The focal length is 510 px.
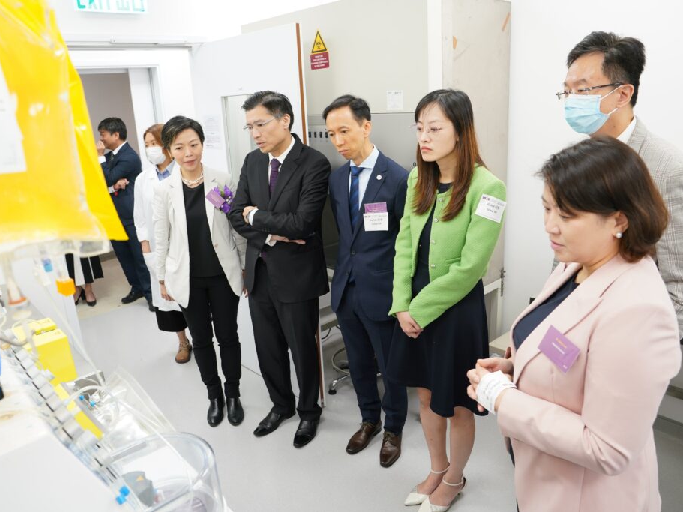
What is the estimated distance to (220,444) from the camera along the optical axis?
265cm

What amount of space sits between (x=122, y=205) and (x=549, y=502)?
4.10 meters

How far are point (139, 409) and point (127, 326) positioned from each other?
3.36m

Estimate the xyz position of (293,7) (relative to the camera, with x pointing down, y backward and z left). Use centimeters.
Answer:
(-192, -389, 37)

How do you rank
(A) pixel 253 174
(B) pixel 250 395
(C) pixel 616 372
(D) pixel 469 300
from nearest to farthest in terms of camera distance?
(C) pixel 616 372
(D) pixel 469 300
(A) pixel 253 174
(B) pixel 250 395

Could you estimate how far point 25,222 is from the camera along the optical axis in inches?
26.2

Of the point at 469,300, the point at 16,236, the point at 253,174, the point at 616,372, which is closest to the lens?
the point at 16,236

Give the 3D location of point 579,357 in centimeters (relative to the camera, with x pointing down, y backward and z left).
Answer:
(21, -102, -48)

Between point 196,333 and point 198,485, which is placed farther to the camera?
point 196,333

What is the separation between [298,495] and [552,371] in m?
1.58

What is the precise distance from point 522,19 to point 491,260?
1.28m

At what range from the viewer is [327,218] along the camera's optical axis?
3.20 meters

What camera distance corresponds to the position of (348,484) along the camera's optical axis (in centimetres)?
231

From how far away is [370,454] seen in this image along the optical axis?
8.25 feet

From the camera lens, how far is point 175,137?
2.40 meters

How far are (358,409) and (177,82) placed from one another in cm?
373

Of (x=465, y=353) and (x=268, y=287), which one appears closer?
(x=465, y=353)

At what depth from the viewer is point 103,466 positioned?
0.87 m

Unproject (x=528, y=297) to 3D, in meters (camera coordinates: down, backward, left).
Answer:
(0.25, -2.99, -1.10)

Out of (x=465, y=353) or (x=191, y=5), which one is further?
(x=191, y=5)

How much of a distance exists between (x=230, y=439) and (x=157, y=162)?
1.81 metres

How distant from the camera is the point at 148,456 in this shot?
116 centimetres

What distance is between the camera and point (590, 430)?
992mm
